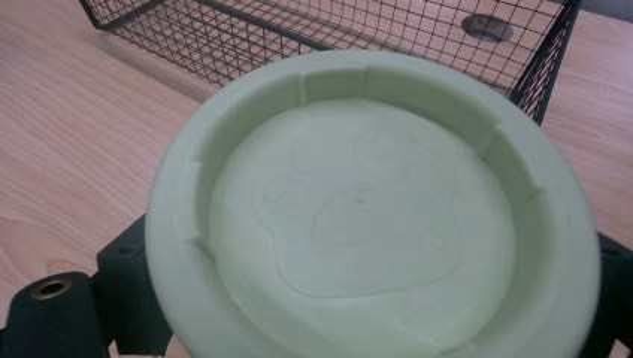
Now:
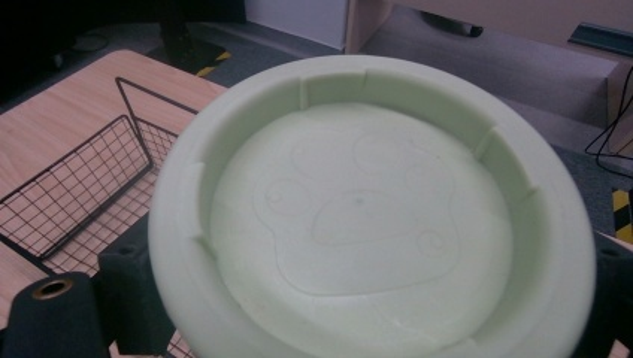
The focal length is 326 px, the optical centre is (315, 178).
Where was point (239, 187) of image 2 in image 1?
moved
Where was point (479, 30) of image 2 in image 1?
out of view
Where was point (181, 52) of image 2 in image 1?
out of view
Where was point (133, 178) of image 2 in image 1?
out of view
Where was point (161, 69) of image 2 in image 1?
out of view
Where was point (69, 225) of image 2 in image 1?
[126, 11]
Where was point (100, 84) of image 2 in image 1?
out of view
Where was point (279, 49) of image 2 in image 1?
out of view
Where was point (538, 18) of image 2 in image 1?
out of view
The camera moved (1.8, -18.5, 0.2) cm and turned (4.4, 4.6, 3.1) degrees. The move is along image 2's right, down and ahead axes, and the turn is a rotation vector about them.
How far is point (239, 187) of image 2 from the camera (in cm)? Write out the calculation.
Same point in image 1: it moved, so can't triangulate
Estimated depth ≈ 7.7 cm
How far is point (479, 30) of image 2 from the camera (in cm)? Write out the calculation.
Same point in image 1: out of view, so can't triangulate
Estimated depth ≈ 175.3 cm
